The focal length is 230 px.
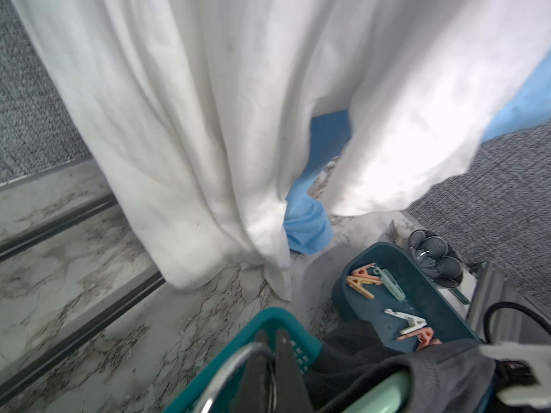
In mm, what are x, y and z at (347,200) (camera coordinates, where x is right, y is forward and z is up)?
(43, 142, 3)

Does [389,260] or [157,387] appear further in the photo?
[389,260]

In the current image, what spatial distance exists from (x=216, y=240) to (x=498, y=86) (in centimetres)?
33.4

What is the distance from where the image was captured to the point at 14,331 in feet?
0.869

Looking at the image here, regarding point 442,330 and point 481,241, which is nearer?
point 442,330

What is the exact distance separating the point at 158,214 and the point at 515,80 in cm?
34.3

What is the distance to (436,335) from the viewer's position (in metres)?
0.425

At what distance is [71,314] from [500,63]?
0.456 meters

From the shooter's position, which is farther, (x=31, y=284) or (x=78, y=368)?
(x=31, y=284)

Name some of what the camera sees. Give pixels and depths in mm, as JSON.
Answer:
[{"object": "dark blue tray", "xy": [428, 296], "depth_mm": 421}]

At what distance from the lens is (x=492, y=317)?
1.619 ft

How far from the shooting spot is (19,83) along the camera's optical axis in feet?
1.075

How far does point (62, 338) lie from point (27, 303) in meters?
0.065

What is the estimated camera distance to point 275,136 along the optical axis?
20.9cm

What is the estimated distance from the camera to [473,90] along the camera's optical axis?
0.113 meters

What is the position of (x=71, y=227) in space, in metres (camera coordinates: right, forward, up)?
(-0.318, 0.343, -0.031)

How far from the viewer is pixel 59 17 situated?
0.163 metres

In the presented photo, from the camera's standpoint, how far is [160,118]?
0.239 meters
